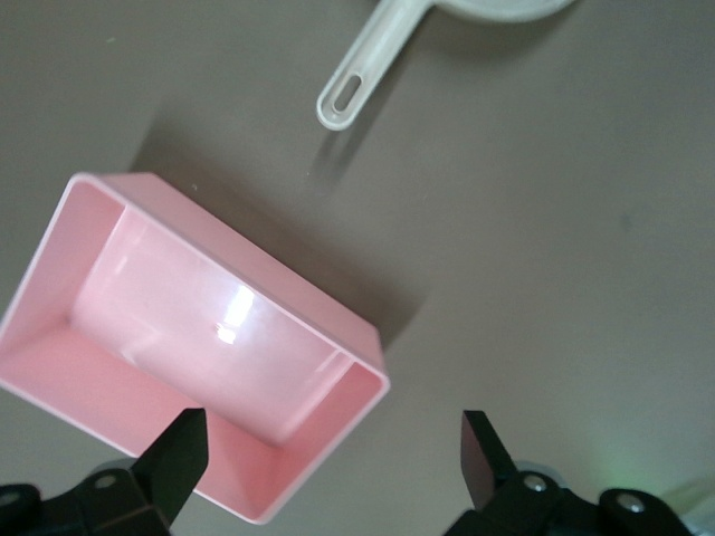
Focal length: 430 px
Find the distance between the surface at (x=315, y=520) and the camera. about 59.8 cm
Can you tell if the surface at (x=419, y=408) is more than 40 cm away from the camera? yep
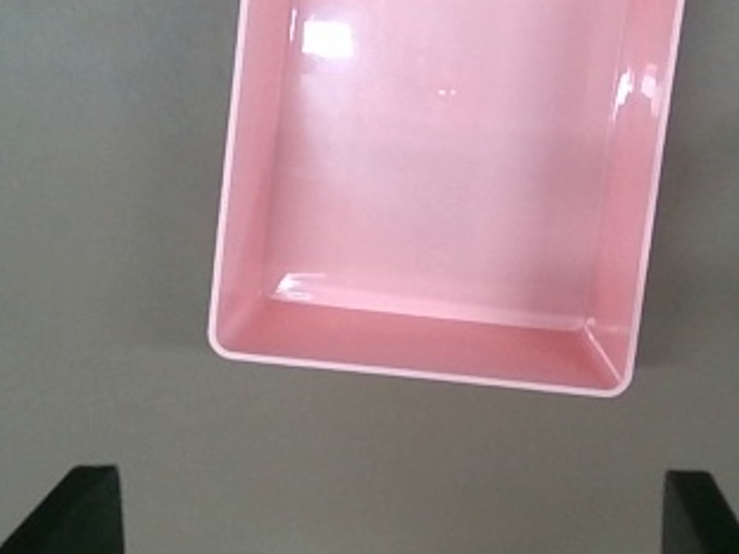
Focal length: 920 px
Find the distance between the surface at (x=177, y=165) and the camera. about 61.3 cm
Can you tell if the surface at (x=621, y=493) is more than 34 cm away from the camera? yep
